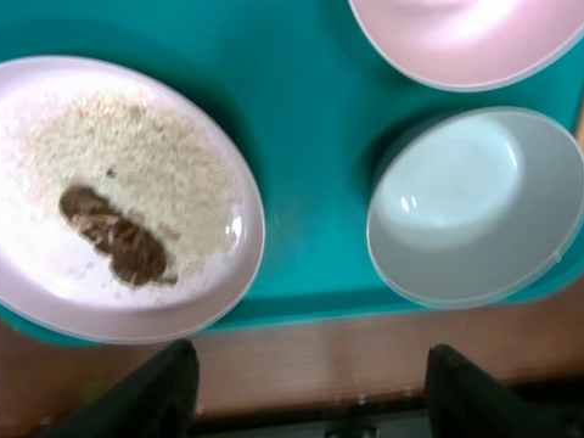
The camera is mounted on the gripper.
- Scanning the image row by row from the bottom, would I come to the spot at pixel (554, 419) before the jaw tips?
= yes
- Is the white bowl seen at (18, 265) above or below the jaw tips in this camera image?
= above
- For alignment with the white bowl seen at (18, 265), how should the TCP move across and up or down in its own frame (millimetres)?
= 189 to the left, then 64 down
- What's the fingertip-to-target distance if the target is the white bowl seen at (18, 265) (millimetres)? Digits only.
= 245
